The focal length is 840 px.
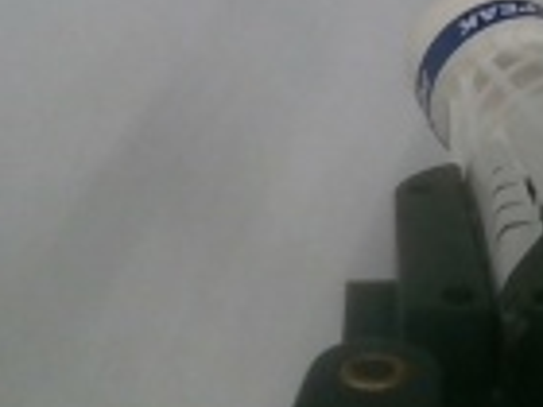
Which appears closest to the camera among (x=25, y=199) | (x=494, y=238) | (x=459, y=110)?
(x=494, y=238)

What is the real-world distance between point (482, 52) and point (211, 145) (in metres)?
0.079

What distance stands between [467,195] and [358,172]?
0.081 metres

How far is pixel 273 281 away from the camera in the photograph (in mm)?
174

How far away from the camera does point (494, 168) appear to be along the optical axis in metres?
0.107

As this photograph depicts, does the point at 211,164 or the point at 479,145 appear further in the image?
the point at 211,164

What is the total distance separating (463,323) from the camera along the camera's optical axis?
8.0 cm

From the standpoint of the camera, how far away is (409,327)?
0.081 meters

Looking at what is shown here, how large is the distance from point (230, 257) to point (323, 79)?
0.050 m

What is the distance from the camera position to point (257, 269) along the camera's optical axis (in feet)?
0.572

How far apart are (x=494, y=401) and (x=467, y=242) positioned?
0.066 ft

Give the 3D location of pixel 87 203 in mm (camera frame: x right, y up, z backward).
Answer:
(-35, 0, -172)

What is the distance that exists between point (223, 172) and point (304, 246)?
2.3 cm

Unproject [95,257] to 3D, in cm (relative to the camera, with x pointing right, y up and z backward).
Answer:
(-3.3, -1.0, -16.8)

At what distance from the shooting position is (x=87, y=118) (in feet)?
0.587

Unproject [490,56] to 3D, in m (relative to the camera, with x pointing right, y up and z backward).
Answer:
(0.031, 0.021, -0.116)

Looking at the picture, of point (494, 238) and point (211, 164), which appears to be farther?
point (211, 164)

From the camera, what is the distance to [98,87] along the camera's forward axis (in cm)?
18.2

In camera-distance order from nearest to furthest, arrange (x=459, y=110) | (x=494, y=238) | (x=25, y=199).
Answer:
(x=494, y=238), (x=459, y=110), (x=25, y=199)

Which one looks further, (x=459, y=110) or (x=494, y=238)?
(x=459, y=110)

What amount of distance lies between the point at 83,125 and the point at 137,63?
19 mm

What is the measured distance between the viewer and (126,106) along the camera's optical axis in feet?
0.597

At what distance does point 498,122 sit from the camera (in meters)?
0.110
